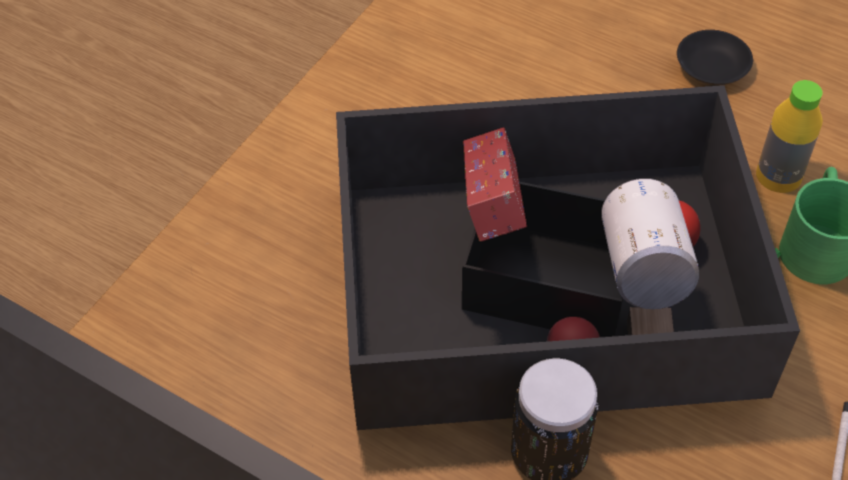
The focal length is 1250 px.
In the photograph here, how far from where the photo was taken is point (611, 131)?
1319 mm

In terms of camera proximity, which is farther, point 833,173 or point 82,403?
point 833,173

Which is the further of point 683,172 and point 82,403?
point 683,172

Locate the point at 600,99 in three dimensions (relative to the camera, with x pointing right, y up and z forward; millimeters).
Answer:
(180, 143, 1279)

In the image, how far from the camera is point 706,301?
4.165ft

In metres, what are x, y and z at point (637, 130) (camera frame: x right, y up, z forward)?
(0.225, 0.116, 1.321)

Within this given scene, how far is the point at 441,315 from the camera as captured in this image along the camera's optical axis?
4.144 feet

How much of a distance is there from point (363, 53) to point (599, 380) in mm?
542

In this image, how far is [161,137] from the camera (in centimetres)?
267.3

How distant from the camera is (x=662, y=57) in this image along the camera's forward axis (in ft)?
4.860

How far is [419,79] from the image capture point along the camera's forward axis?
1464 millimetres

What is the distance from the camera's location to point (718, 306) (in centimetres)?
126.6

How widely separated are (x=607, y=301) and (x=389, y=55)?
0.463m

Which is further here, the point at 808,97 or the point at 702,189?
the point at 702,189

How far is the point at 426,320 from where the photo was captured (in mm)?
1260

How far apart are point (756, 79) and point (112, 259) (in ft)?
4.763

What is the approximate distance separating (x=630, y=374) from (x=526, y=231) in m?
0.234
